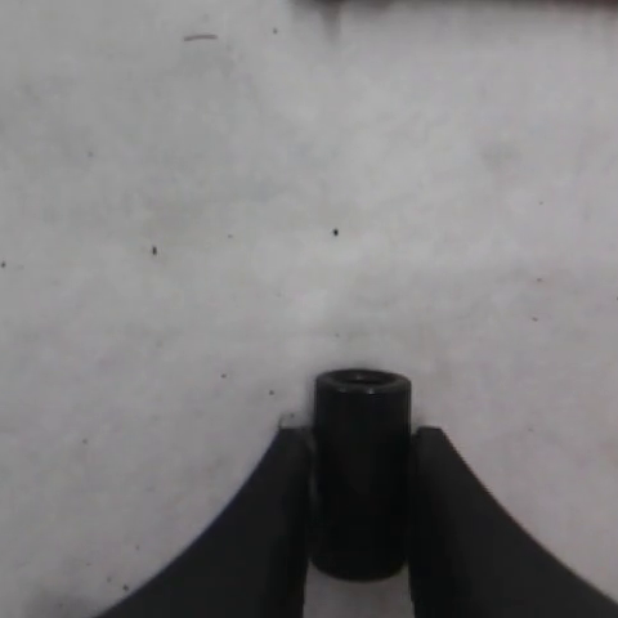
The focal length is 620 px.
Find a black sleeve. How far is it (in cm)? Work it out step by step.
Pixel: (361, 470)
Edges: (357, 581), (362, 368)
Apparent span = sqrt((362 - 357)**2 + (581 - 368)**2) = 213 px
True span ~ 3.6 cm
Depth = focal length * true span / apparent span = 620 * 3.6 / 213 = 10.5 cm
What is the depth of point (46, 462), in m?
0.12
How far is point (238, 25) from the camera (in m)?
0.11
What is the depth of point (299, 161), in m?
0.12
